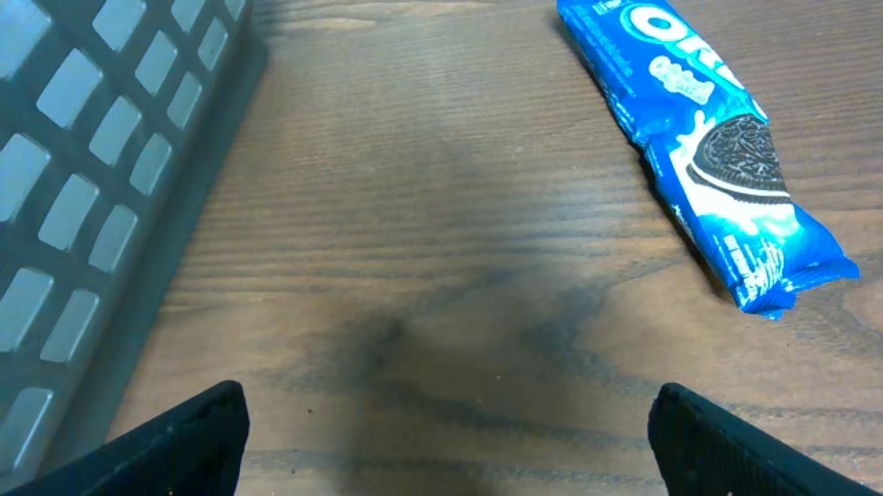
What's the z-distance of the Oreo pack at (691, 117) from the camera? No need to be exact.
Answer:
Roughly 196 millimeters from the viewpoint.
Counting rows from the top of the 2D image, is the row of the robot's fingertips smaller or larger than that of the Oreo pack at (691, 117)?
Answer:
The row number is larger for the robot's fingertips.
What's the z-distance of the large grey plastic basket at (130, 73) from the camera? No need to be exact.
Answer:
Roughly 169 millimeters from the viewpoint.
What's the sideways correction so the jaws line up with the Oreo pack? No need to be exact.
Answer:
Maybe 109 millimeters right.
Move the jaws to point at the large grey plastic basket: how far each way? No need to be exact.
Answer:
Shift 120 millimeters left and 58 millimeters up.
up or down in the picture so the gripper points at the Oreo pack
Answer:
The gripper should go up.
